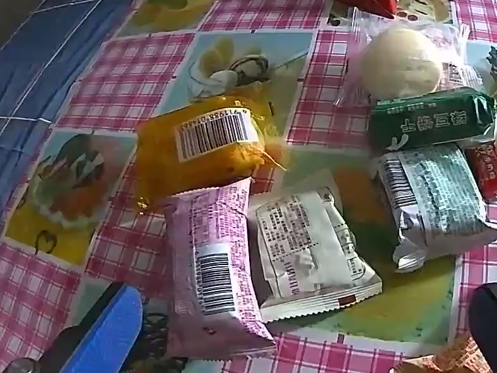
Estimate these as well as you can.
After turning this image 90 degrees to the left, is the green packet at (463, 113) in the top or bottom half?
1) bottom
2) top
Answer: 2)
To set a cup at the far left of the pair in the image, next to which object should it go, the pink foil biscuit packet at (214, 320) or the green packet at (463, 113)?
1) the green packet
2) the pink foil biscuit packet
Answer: 2)
